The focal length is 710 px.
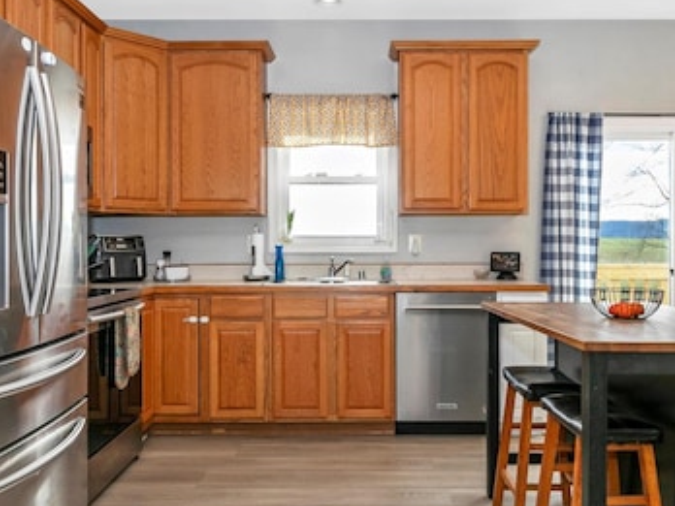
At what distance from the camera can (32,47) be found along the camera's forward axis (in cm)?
199

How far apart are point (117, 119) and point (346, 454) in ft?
8.06

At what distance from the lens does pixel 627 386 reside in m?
2.66

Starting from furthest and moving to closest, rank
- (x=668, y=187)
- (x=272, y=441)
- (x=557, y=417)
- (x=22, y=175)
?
(x=668, y=187), (x=272, y=441), (x=557, y=417), (x=22, y=175)

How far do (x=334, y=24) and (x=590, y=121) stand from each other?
186 centimetres

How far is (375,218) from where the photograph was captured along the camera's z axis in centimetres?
497

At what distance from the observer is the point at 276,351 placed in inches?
168

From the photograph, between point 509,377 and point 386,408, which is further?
point 386,408

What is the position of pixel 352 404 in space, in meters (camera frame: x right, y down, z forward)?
(0.08, 0.92, 4.27)

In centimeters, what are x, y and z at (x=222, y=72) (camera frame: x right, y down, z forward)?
(-75, -116, 453)

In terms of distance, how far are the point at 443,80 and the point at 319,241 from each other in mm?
1366

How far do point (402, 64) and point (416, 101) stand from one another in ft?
0.83

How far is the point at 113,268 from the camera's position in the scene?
14.2ft

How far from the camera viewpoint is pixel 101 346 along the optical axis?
322 cm

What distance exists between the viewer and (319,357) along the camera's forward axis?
427 cm

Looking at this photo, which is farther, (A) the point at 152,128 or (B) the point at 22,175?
(A) the point at 152,128

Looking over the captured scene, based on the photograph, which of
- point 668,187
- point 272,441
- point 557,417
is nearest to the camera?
point 557,417

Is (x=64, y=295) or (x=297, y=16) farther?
(x=297, y=16)

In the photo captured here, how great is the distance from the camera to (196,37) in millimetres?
4839

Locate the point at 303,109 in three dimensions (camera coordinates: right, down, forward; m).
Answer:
(-0.24, -0.98, 4.79)

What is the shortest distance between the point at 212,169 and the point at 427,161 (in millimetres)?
1395

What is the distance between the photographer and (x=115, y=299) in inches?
134

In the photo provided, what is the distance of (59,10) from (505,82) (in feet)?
8.84
